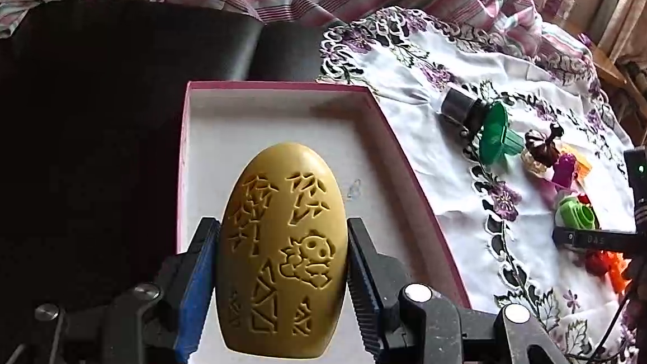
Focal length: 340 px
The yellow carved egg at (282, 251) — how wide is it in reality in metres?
0.040 metres.
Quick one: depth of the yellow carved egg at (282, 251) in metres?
0.096 metres.
